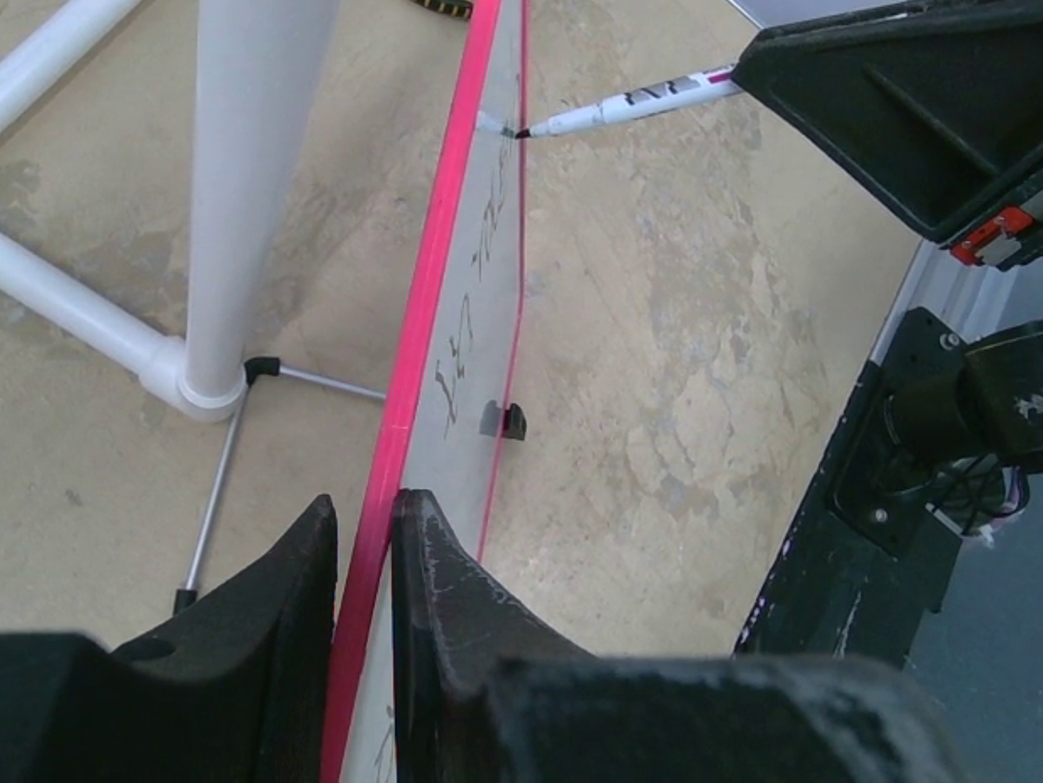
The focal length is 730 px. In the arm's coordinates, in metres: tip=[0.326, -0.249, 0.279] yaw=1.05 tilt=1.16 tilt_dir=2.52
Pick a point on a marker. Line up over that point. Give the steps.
Marker: pixel (704, 86)
Going straight down, the gripper lands at: (375, 503)
Offset right in the picture ≈ 0.111 m
Offset up in the picture ≈ 0.143 m
Picture right, in the arm's axes = (cos(yaw), sin(yaw)) = (cos(1.05), sin(1.05)) = (0.498, 0.867)
Picture up, in the arm's axes = (-sin(yaw), cos(yaw)) = (-0.867, 0.498)
Move = offset right * picture right + offset up * picture up = 0.111 * (0.498, 0.867) + 0.143 * (-0.867, 0.498) = (-0.069, 0.167) m
Target = tip + move = (0.326, -0.249) + (-0.069, 0.167) = (0.257, -0.082) m
Distance to move = sqrt((-0.069)^2 + 0.167^2) = 0.181 m
Lined up already (within 0.02 m)? 0.181 >= 0.02, so no
